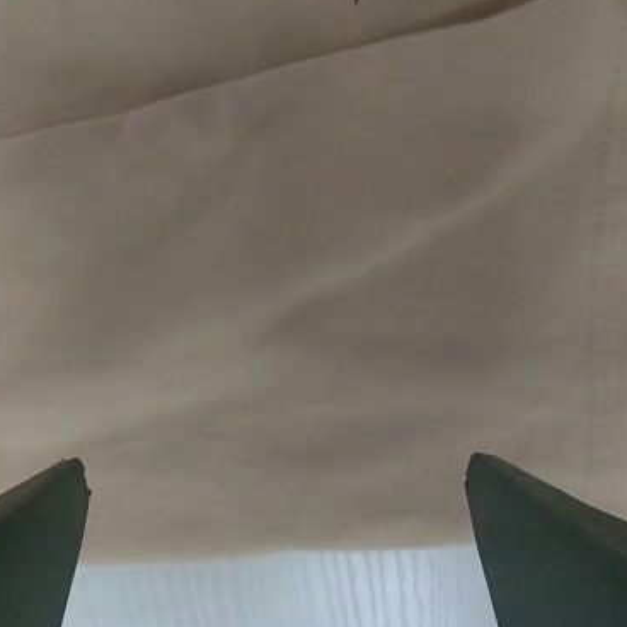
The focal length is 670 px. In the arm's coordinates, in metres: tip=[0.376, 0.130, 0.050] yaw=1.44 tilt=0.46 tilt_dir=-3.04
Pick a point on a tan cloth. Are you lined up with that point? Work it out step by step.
Tan cloth: at (266, 293)
Spot straight below the gripper: (292, 404)
Gap right in the image ≈ -0.006 m
Gap up in the image ≈ 0.031 m
Image right, in the arm's axes = (cos(yaw), sin(yaw)) = (cos(1.44), sin(1.44)) = (0.130, 0.991)
Image up, in the arm's axes = (-sin(yaw), cos(yaw)) = (-0.991, 0.130)
Move = gap right × image right + gap up × image up = -0.006 × (0.130, 0.991) + 0.031 × (-0.991, 0.130) = (-0.032, -0.002) m
Target = tip + move = (0.376, 0.130) + (-0.032, -0.002) = (0.344, 0.128) m
Distance to move = √((-0.032)² + (-0.002)²) = 0.032 m
Lined up (within 0.02 m)? 0.032 ≥ 0.02, so no
